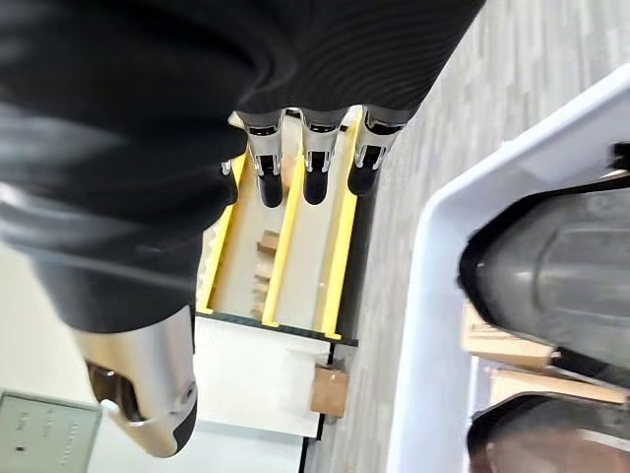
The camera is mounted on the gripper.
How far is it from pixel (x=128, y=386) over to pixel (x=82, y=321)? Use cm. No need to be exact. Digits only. 2
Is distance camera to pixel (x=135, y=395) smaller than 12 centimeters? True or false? true
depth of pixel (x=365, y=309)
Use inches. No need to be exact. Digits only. 59
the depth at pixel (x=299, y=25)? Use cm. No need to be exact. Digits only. 6
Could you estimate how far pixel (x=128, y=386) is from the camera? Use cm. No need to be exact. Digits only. 7
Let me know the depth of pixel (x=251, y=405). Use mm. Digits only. 1655
